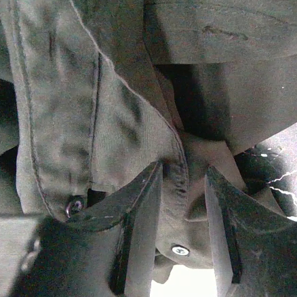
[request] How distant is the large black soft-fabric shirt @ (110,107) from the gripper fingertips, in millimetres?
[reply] 52 millimetres
